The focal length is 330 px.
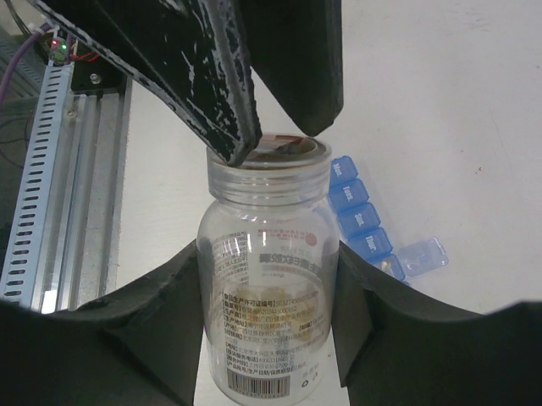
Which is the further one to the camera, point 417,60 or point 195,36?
point 417,60

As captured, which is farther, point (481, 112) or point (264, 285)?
point (481, 112)

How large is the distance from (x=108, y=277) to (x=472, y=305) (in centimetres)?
37.3

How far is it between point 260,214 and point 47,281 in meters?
0.35

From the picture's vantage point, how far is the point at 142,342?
6.8cm

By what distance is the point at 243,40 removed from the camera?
0.07 m

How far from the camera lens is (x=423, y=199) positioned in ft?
1.19

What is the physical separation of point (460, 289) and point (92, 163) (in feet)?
1.42

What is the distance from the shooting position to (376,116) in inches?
15.79

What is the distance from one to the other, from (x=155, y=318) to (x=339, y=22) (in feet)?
0.32

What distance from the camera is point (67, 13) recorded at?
8.4cm

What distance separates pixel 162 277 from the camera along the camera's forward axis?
0.10 metres

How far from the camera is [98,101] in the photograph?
43.0 centimetres

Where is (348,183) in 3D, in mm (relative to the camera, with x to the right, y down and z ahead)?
(80, -22, 346)

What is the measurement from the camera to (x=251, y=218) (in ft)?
0.32

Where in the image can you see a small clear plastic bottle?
(267, 203)

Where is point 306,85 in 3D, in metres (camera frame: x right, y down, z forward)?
(0.011, -0.039, 0.106)

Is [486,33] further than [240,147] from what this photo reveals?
Yes
